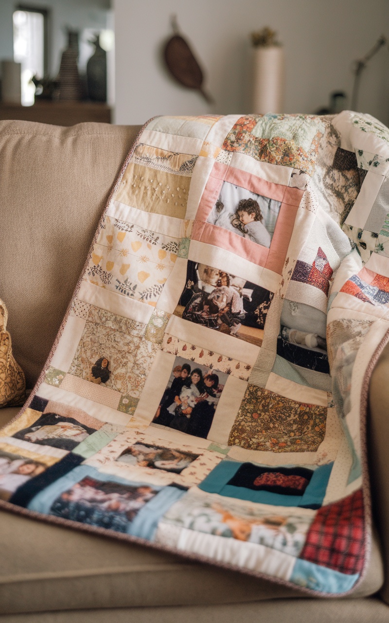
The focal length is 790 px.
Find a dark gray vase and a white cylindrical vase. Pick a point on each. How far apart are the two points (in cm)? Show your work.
Dark gray vase: at (97, 73), depth ≈ 369.4 cm
White cylindrical vase: at (268, 80), depth ≈ 322.7 cm
Gap across the image ≈ 77.1 cm
Depth gap = 369.4 - 322.7 = 46.7 cm
Distance = sqrt(gap across the image^2 + depth gap^2) = sqrt(77.1^2 + 46.7^2) = 90.1 cm
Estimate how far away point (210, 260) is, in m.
1.690
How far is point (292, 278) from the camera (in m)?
1.635
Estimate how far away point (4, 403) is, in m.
1.697
